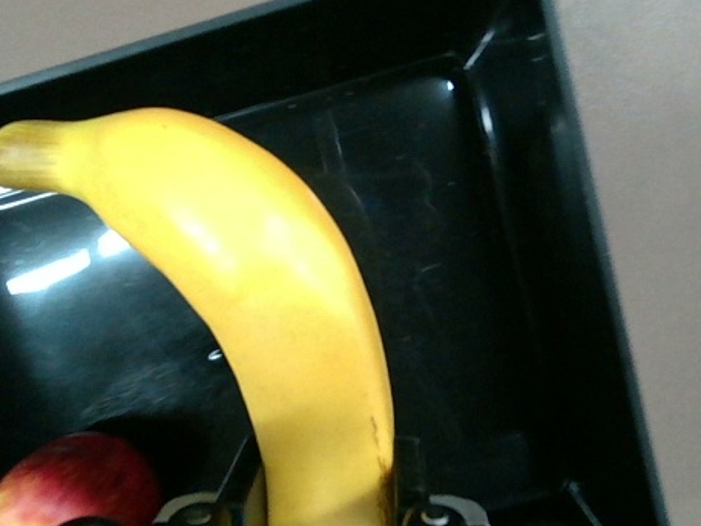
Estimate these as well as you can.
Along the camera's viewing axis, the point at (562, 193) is 0.196 metres out.
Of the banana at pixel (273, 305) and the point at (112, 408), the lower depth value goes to the banana at pixel (273, 305).
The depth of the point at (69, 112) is 0.209 metres.
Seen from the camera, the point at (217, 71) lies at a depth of 0.210 metres.
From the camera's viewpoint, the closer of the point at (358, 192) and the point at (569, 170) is the point at (569, 170).
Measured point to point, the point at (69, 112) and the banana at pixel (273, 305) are 0.131 metres apart.
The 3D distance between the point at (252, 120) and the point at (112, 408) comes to 0.157 metres.
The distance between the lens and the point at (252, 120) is 0.274 metres.
